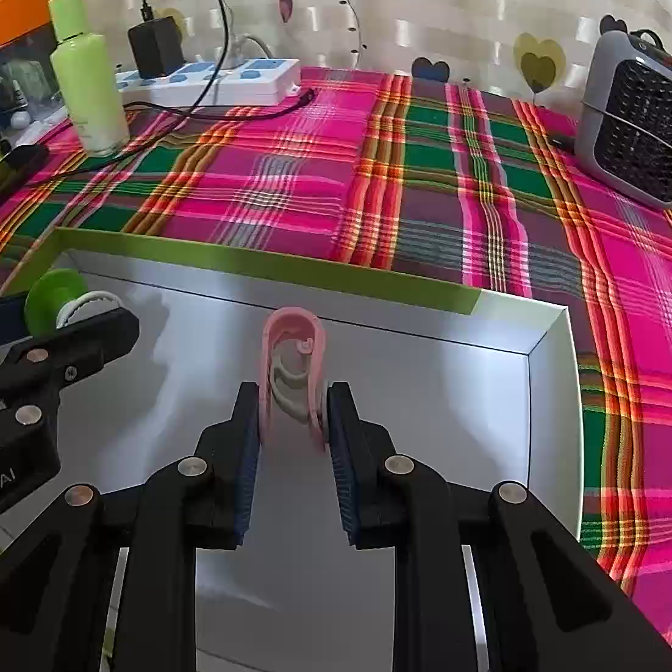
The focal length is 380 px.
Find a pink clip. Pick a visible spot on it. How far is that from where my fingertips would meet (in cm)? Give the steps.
Where the fingertips would meet: pixel (292, 403), depth ≈ 12.9 cm
Pink clip: pixel (291, 321), depth ≈ 12.9 cm
Forward = object depth - fingertip depth = 12.9 - 12.9 = 0.0 cm
Right of the fingertips ≈ -0.1 cm
Down from the fingertips ≈ -2.9 cm
Straight-line distance = sqrt(forward^2 + right^2 + down^2) = sqrt(0.0^2 + (-0.1)^2 + (-2.9)^2) = 2.9 cm
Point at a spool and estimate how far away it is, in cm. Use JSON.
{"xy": [60, 299], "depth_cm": 13.1}
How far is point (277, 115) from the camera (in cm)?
28.8
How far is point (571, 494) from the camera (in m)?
0.077
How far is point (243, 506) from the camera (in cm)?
7.0
